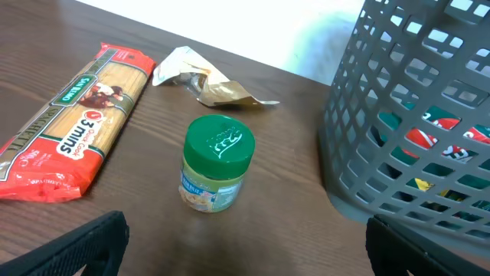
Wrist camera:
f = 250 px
### Which of the crumpled beige wrapper at [202, 76] and the green-lidded jar at [218, 172] has the smaller distance to the fingertips?
the green-lidded jar

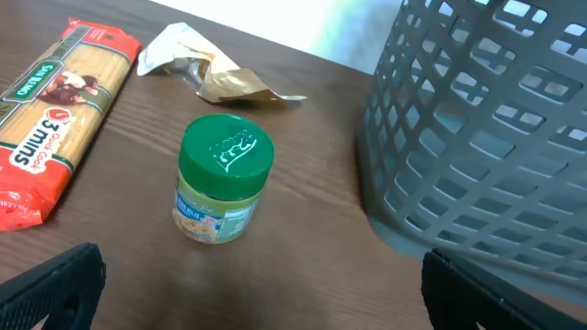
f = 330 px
### Which of the red spaghetti packet at [32, 135] and the crumpled beige pouch at [203, 63] has the smaller distance to the fingertips?
the red spaghetti packet

